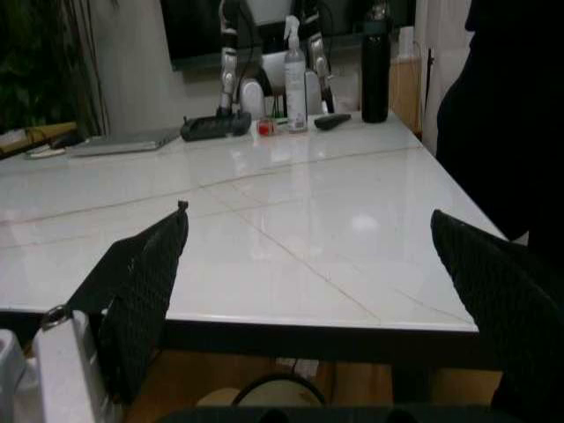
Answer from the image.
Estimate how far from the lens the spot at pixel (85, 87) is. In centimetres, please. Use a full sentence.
The estimated depth of the spot at pixel (85, 87) from the camera is 251.7 cm.

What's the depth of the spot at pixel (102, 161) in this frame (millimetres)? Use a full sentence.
The distance from the camera to the spot at pixel (102, 161) is 773 mm.

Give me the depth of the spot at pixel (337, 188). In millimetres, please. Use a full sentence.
The estimated depth of the spot at pixel (337, 188) from the camera is 455 mm.

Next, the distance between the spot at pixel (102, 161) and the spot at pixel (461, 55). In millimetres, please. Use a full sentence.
The direct distance between the spot at pixel (102, 161) and the spot at pixel (461, 55) works out to 1682 mm.

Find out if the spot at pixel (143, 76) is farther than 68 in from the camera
yes

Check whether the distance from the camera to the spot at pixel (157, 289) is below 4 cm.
no

